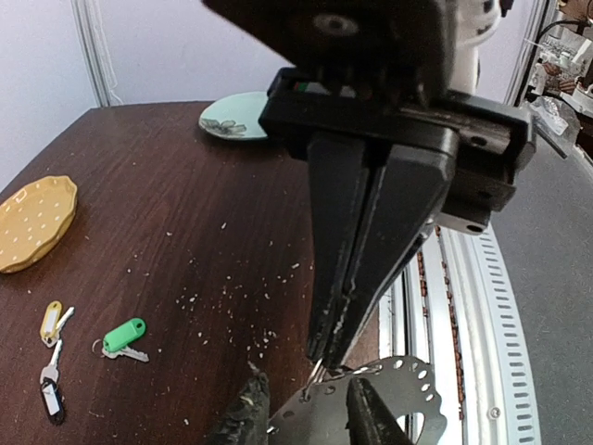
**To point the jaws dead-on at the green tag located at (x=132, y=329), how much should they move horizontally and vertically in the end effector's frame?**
Left: 170 mm and down: 109 mm

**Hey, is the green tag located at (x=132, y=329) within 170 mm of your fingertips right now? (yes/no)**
No

